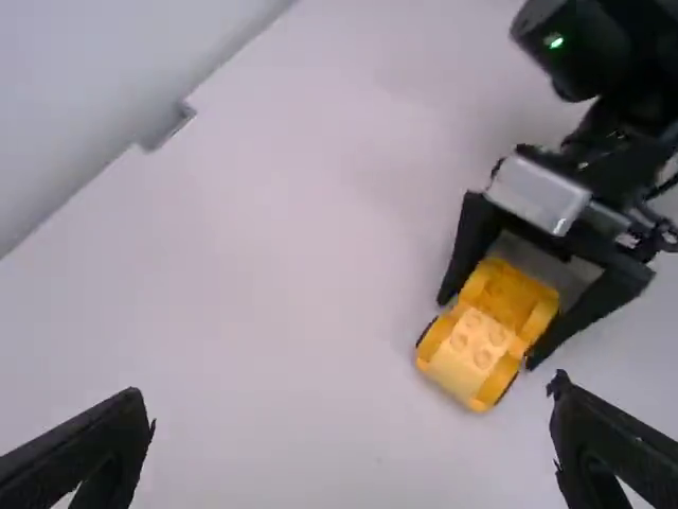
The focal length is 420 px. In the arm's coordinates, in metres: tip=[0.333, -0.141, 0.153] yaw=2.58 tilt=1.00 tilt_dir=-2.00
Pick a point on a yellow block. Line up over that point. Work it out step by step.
Yellow block: pixel (471, 350)
Where the gripper would land: (408, 464)
Gap right in the picture ≈ 0.044 m
Gap up in the picture ≈ 0.058 m
Picture right, in the arm's axes = (cos(yaw), sin(yaw)) = (cos(2.58), sin(2.58)) = (-0.846, 0.533)
Picture up, in the arm's axes = (-sin(yaw), cos(yaw)) = (-0.533, -0.846)
Move = gap right × picture right + gap up × picture up = 0.044 × (-0.846, 0.533) + 0.058 × (-0.533, -0.846) = (-0.068, -0.026) m
New position = tip + move = (0.333, -0.141) + (-0.068, -0.026) = (0.265, -0.167) m
Distance to move = √((-0.068)² + (-0.026)²) = 0.073 m
Lined up already (within 0.02 m)? 0.073 ≥ 0.02, so no
